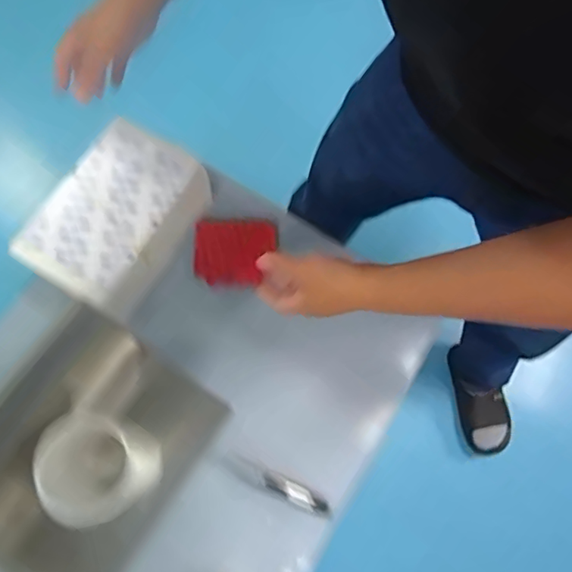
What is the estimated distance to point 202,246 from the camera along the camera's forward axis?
2.362 ft

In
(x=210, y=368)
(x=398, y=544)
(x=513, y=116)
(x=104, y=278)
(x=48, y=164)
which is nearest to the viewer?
(x=513, y=116)

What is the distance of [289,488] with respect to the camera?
2.138ft

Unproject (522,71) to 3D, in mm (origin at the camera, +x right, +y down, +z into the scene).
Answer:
(171, -155, 384)

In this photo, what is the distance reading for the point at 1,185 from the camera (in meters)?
2.138

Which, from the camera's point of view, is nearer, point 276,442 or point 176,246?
point 276,442

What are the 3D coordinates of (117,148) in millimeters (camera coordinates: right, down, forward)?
(-207, -168, 641)

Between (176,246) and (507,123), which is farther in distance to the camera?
(176,246)

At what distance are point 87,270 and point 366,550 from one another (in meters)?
1.297

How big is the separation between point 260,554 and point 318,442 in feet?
0.469

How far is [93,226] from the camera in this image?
61.5cm

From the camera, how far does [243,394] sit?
66.8cm

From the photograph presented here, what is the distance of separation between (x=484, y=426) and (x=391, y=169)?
71.9 centimetres

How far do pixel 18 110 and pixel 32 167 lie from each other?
23.9cm

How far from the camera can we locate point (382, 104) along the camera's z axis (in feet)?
2.093

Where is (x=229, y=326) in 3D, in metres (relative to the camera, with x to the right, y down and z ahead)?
(-0.075, 0.053, 0.695)

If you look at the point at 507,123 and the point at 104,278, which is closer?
the point at 507,123

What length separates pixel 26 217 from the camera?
7.121ft

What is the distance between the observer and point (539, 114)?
378 mm

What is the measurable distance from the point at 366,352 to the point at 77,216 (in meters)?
0.392

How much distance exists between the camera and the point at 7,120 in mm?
2188

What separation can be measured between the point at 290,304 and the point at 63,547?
0.403 metres

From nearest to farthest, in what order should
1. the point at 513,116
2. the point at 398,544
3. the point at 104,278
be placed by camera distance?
the point at 513,116 < the point at 104,278 < the point at 398,544
